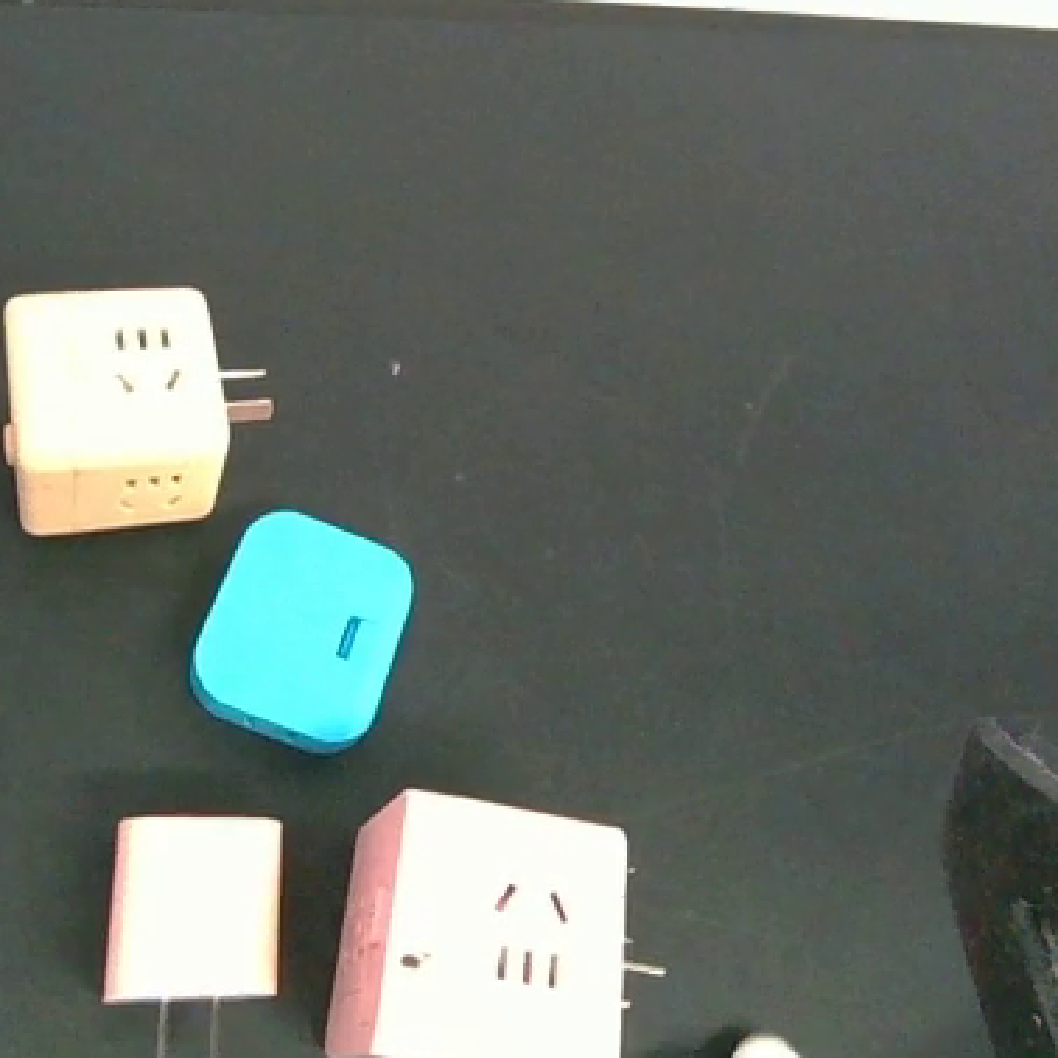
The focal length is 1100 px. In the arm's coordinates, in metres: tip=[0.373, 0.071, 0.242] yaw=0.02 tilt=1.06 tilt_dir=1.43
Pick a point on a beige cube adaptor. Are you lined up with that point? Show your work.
Beige cube adaptor: pixel (116, 438)
Where the gripper would land if lowered vertically: (202, 1020)
Gap right in the image ≈ -0.045 m
Gap up in the image ≈ 0.135 m
Image right, in the arm's axes = (cos(yaw), sin(yaw)) = (cos(0.02), sin(0.02)) = (1.000, 0.020)
Image up, in the arm's axes = (-sin(yaw), cos(yaw)) = (-0.020, 1.000)
Move = gap right × image right + gap up × image up = -0.045 × (1.000, 0.020) + 0.135 × (-0.020, 1.000) = (-0.048, 0.134) m
Goal = tip + move = (0.373, 0.071) + (-0.048, 0.134) = (0.325, 0.205) m
Length of the move = √((-0.048)² + 0.134²) = 0.142 m
Lined up (within 0.02 m)? 0.142 ≥ 0.02, so no
